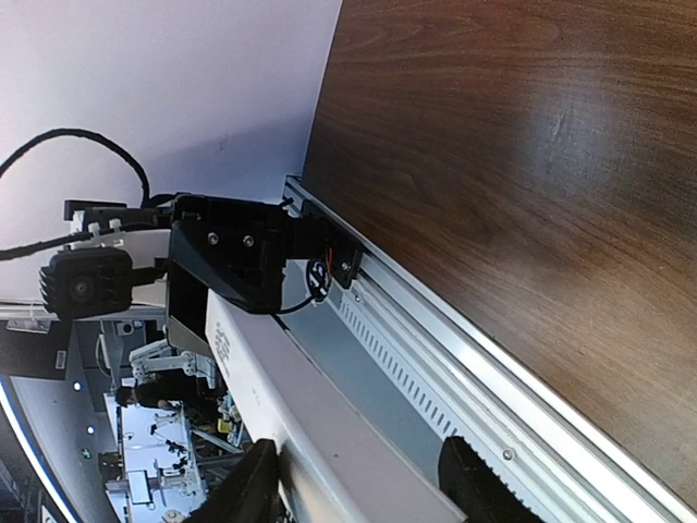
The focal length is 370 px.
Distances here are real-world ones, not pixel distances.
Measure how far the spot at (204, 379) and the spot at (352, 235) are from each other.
3333 mm
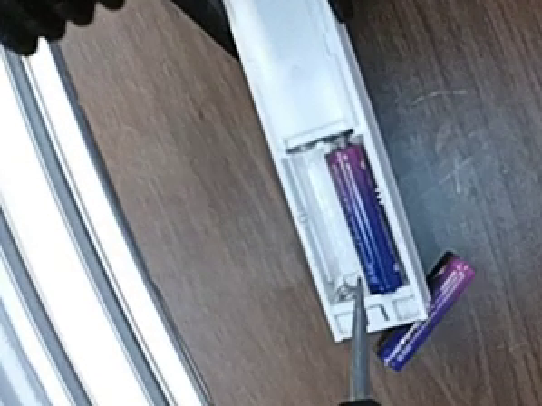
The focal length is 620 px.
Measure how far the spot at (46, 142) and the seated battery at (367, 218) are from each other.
116 mm
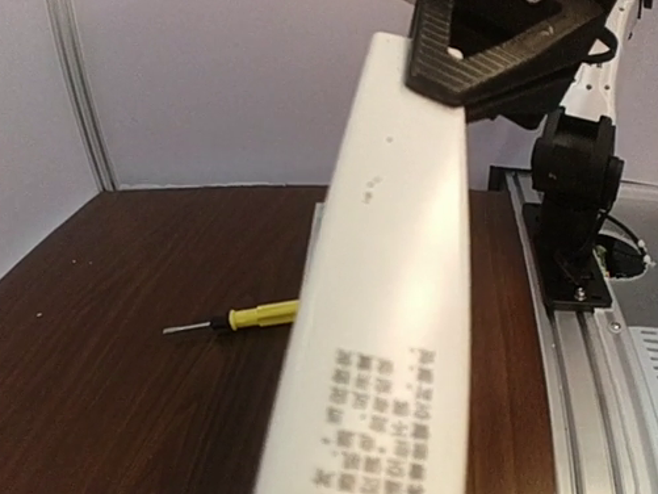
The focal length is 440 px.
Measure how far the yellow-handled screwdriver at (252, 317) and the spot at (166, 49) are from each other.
502 mm
